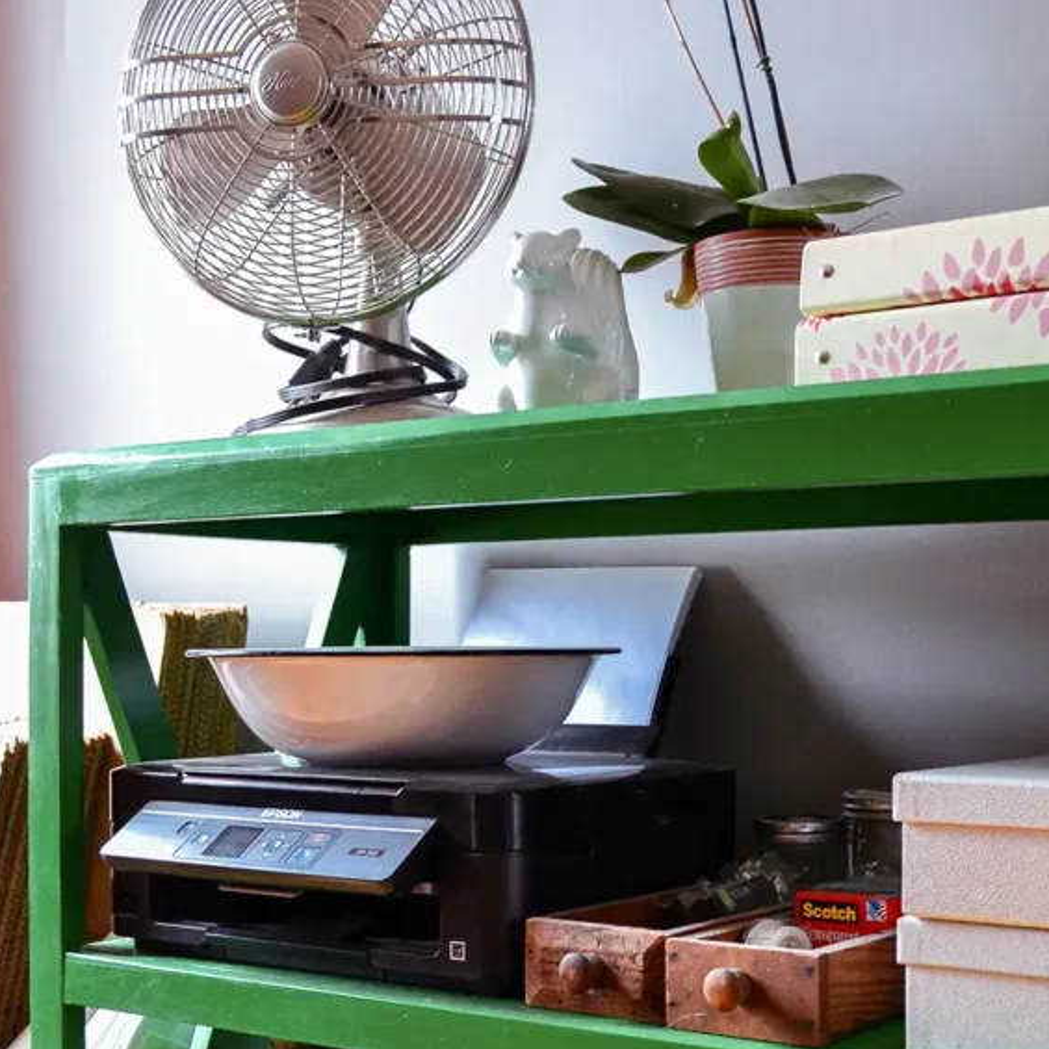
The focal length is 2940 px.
the terracotta plant pot distance from viewpoint	2.10 metres
the stainless steel bowl distance from viewpoint	2.13 metres
the spot at pixel <283, 1009> distance from viewpoint	2.13 metres
